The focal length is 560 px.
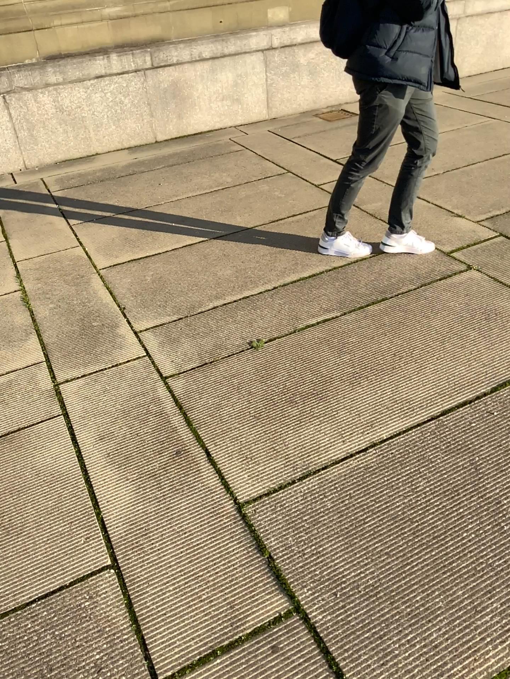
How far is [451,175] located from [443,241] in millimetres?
928

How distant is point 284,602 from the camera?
149cm

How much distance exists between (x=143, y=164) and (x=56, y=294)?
2.20m

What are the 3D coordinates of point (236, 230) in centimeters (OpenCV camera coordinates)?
(-11, -63, 350)

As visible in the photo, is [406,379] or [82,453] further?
[406,379]

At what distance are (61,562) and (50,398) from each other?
2.60ft

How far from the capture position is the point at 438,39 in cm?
245

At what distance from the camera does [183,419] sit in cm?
206

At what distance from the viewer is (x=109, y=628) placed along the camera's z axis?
4.82ft

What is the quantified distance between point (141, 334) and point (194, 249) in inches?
35.5

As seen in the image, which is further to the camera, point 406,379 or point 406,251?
point 406,251

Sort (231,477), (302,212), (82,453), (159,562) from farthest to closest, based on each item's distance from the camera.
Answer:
1. (302,212)
2. (82,453)
3. (231,477)
4. (159,562)

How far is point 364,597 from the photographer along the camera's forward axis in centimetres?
148

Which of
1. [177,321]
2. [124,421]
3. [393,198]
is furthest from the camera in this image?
[393,198]

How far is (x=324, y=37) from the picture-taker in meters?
2.40

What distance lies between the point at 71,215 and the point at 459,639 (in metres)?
3.45

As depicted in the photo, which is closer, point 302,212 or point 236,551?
point 236,551

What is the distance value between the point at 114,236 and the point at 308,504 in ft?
7.84

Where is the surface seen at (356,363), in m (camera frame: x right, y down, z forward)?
(0.42, 0.13, 2.31)

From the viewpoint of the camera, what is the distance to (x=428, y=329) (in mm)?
2480

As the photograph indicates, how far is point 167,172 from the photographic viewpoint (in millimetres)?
4512

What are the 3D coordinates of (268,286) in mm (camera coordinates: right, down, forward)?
(74, -236, 2895)

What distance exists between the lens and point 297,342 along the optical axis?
246 cm
